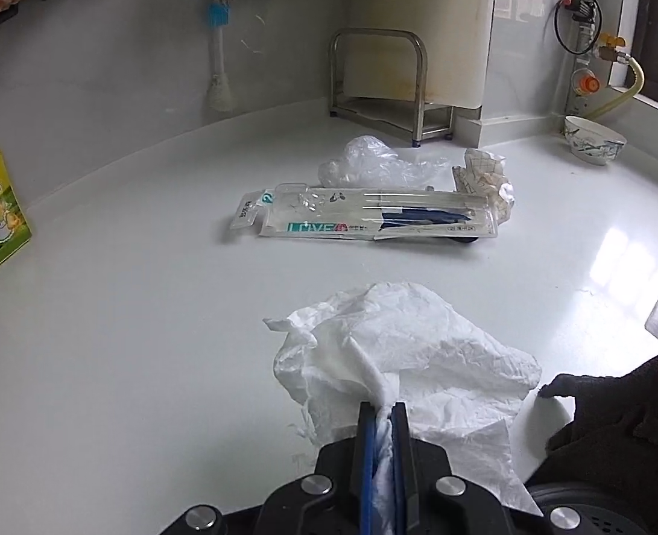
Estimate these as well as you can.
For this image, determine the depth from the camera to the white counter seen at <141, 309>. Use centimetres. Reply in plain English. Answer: The white counter seen at <141, 309> is at a depth of 27.2 centimetres.
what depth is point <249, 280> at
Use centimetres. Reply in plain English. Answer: The camera sees point <249, 280> at a depth of 28.7 centimetres.
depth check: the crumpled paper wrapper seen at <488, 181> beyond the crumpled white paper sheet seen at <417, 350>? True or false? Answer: true
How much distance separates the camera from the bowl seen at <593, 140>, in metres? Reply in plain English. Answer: The estimated depth of the bowl seen at <593, 140> from the camera is 0.459 metres.
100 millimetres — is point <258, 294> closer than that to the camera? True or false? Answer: false
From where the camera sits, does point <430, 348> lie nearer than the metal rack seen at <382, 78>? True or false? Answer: true
